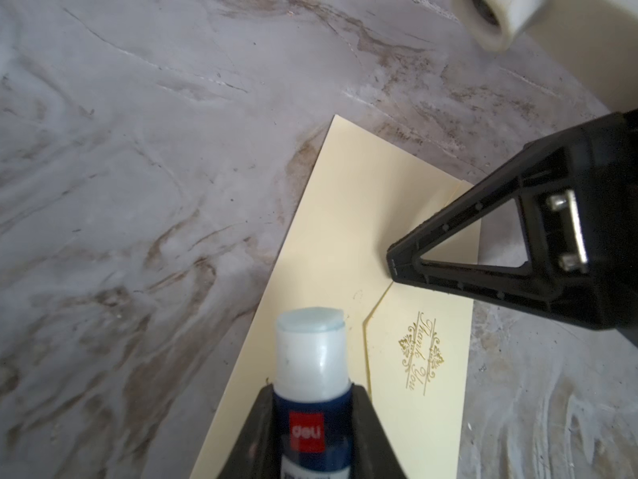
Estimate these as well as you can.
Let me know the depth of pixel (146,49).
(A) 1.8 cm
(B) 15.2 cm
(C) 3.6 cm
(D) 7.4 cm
(B)
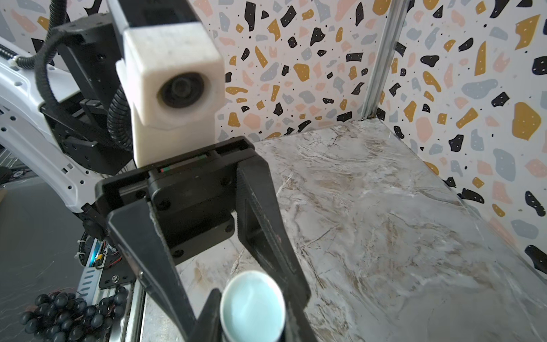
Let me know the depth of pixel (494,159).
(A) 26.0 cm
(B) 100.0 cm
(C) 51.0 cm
(C)
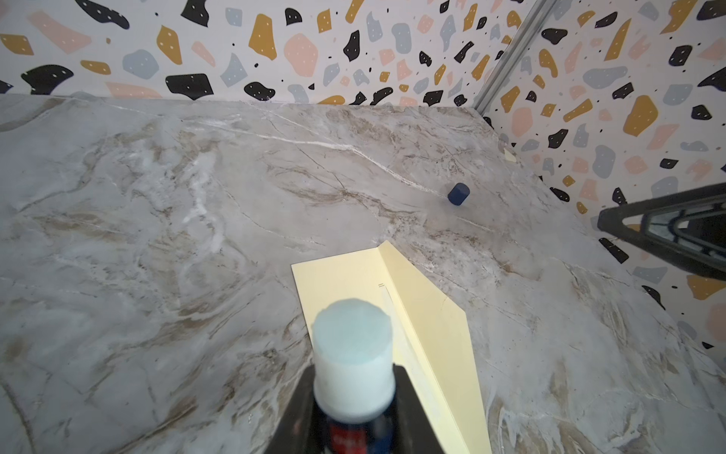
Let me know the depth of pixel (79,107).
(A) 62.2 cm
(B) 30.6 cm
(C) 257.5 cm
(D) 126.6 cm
(B)
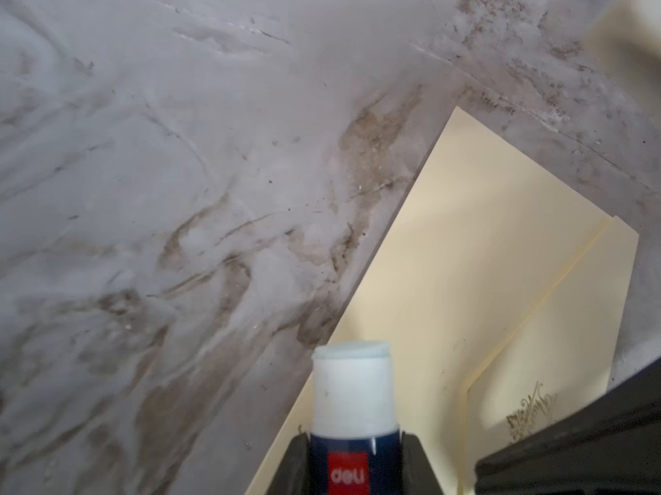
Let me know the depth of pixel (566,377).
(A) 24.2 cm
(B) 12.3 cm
(B)
